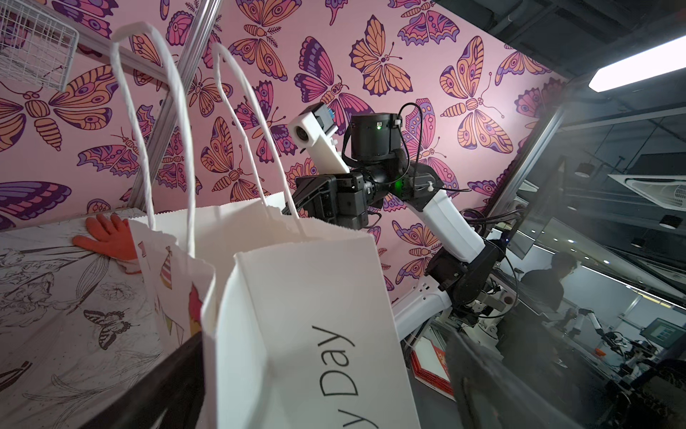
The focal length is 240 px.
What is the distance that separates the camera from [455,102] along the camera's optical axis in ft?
2.244

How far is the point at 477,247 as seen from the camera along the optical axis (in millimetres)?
455

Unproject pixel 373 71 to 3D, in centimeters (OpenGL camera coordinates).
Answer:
(12.0, 36.9, -68.6)

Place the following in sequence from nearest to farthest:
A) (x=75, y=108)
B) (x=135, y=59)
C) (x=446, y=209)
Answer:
(x=446, y=209) < (x=75, y=108) < (x=135, y=59)

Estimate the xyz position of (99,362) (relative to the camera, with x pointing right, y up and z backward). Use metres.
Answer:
(-0.362, -0.223, -0.375)

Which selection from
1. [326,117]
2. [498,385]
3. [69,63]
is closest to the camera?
[498,385]

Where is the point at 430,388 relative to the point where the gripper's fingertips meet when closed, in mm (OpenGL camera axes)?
(296, -450, -626)

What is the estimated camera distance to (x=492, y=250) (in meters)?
0.457

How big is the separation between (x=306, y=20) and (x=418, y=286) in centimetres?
72.3

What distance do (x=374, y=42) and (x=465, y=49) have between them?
0.252m

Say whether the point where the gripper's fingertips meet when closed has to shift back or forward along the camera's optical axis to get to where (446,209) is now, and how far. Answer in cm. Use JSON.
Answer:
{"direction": "forward", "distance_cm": 31.6}

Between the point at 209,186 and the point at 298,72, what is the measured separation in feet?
1.401

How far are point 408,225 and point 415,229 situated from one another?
0.086 ft

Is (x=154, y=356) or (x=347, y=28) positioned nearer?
(x=154, y=356)

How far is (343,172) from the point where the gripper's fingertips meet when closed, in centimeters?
23.3

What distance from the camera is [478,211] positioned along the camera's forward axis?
725 mm

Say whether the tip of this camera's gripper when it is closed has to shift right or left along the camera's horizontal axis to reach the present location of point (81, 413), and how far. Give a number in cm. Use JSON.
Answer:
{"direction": "left", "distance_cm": 33.0}

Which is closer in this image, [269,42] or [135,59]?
[135,59]

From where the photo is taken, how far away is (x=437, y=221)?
1.358 feet

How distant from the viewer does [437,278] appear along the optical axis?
19.80 inches

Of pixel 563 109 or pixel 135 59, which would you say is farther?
pixel 563 109

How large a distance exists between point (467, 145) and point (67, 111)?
97.3cm

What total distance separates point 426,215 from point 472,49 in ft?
1.781

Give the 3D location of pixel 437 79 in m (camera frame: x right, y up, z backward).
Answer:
(0.299, 0.344, -0.678)

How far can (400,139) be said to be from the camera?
0.355 meters

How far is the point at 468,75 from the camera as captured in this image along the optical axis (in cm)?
67.0

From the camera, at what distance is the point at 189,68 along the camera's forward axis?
70.8 cm
